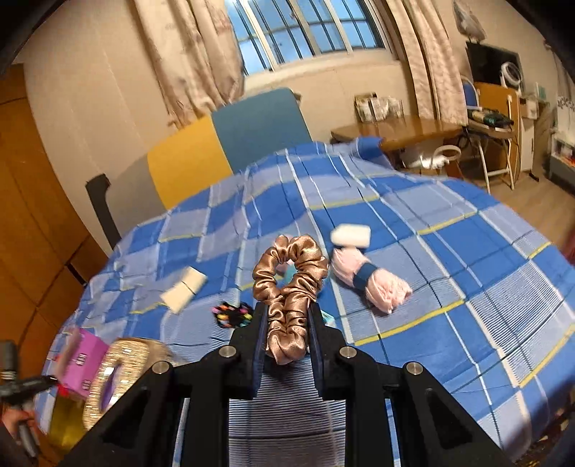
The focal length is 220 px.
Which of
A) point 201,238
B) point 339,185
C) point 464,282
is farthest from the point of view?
point 201,238

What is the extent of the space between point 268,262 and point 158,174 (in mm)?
1025

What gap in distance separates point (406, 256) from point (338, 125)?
1.108 meters

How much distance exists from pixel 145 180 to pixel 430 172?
131.6 centimetres

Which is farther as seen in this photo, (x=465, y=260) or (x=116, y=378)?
(x=465, y=260)

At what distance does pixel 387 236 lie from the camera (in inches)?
14.62

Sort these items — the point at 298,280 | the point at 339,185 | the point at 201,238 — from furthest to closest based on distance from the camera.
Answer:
1. the point at 201,238
2. the point at 339,185
3. the point at 298,280

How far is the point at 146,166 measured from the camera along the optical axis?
2.831 ft

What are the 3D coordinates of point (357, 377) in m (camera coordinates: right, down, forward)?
(0.023, 0.041, 0.060)

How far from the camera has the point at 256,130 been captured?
2.778 feet

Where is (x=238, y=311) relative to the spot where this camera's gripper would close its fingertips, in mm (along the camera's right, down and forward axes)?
(-71, 53, 185)

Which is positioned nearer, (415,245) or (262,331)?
(262,331)

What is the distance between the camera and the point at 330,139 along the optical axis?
117.4 cm

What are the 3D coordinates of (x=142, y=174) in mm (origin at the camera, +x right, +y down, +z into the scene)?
(-712, -383, 873)

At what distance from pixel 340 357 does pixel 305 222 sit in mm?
418

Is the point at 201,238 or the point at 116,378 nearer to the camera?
the point at 116,378

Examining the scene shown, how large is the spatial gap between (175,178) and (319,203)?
29.48 inches

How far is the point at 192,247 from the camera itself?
63.8 centimetres

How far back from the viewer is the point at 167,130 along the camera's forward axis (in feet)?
3.157

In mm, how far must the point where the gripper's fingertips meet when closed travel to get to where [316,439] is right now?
170

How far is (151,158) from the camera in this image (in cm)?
85.9

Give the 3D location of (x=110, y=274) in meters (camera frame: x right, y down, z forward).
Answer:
(-0.759, 0.098, 0.725)

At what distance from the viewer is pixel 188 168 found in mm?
877

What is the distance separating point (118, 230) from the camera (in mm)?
975

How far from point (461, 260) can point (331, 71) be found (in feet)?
4.061

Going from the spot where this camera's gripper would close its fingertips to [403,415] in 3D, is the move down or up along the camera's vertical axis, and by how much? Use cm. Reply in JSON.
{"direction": "down", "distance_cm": 1.7}

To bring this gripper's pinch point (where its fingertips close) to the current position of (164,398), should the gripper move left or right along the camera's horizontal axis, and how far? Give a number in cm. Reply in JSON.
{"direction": "left", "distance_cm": 3.8}
